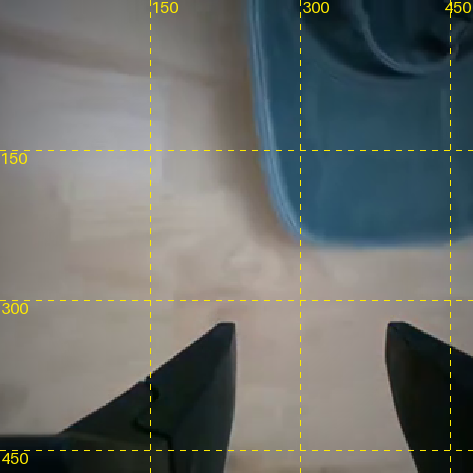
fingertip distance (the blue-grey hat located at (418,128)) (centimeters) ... 15
